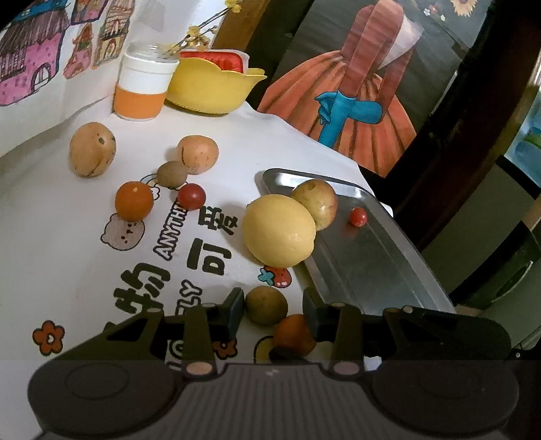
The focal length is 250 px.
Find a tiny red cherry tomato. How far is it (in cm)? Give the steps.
Location: (192, 197)
Edge pixels: (191, 183), (191, 210)
Apparent size = 210 - 183 = 27 px
True size ≈ 2.3 cm
Depth = focal length × true size / apparent size = 250 × 2.3 / 27 = 21.3 cm
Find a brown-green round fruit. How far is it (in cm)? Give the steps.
Location: (265, 304)
Edge pixels: (266, 286), (266, 325)
Apparent size = 325 - 286 = 39 px
True size ≈ 2.6 cm
Depth = focal length × true size / apparent size = 250 × 2.6 / 39 = 16.7 cm
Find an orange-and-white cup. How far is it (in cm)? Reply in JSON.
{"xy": [147, 70], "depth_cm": 24.4}
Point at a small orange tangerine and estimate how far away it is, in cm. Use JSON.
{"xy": [134, 200], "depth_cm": 16.5}
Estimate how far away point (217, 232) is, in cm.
21.2
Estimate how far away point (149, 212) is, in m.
0.18
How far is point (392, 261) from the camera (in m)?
0.30
